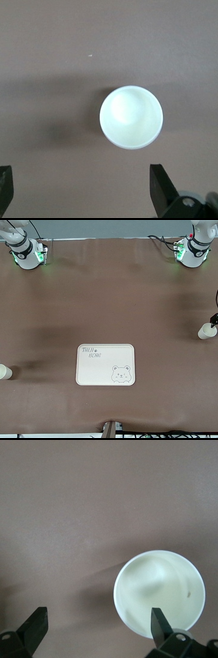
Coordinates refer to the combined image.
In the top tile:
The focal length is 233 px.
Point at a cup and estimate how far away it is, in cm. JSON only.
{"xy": [131, 117], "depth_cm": 34.6}
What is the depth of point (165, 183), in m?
0.12
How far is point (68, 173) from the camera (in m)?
0.38
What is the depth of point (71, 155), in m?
0.37
